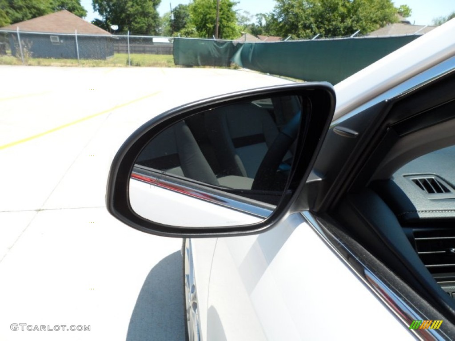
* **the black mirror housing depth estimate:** 482 mm
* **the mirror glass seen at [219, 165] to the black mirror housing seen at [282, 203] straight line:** 73 mm
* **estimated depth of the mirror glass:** 504 mm
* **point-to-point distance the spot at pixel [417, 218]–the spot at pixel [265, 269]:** 162 mm
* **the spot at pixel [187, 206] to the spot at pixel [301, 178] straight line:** 114 mm
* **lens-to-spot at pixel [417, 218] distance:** 508 mm
